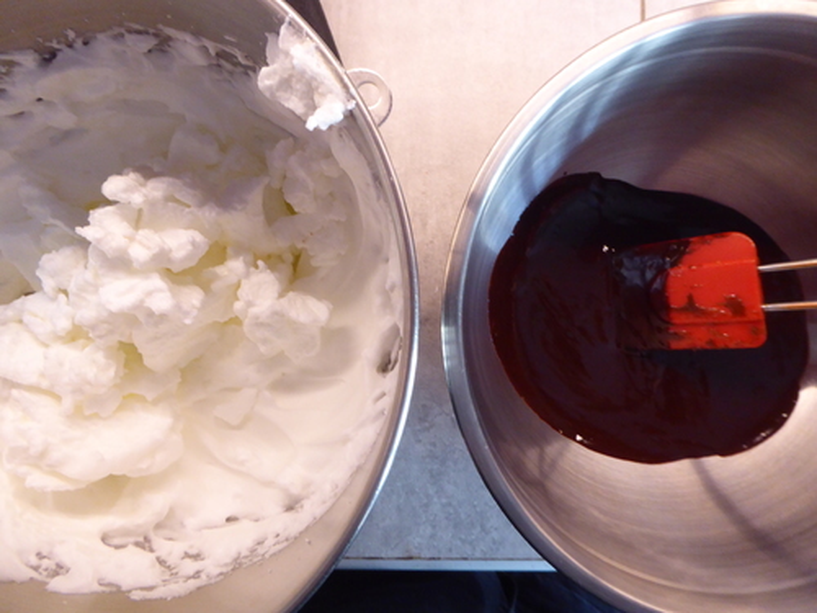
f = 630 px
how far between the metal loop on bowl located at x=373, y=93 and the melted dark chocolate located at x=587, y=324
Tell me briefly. Estimated: 14.2 cm.
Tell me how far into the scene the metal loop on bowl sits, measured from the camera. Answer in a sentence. I'd say 28.6 cm.
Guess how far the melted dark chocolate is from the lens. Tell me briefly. Somewhere near 27.9 cm.
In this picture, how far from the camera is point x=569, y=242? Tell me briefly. Around 27.9 cm.
